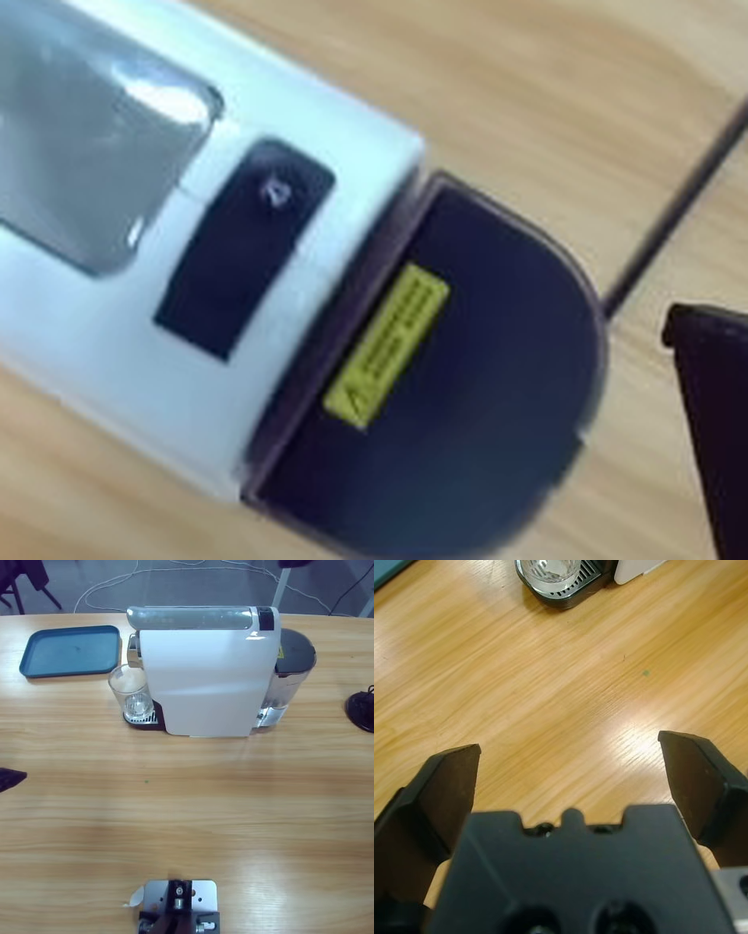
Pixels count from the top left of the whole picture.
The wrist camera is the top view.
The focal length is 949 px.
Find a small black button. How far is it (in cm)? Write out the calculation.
Pixel: (241, 244)
Endpoints: (184, 340), (297, 152)
Size in the image = √((297 − 184)² + (340 − 152)²) = 219 px
Real size ≈ 4.8 cm
Distance from the camera = focal length × real size ÷ size in the image = 949 × 4.8 ÷ 219 = 20.8 cm
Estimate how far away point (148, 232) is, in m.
0.20
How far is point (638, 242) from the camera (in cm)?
42.0
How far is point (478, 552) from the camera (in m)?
0.24
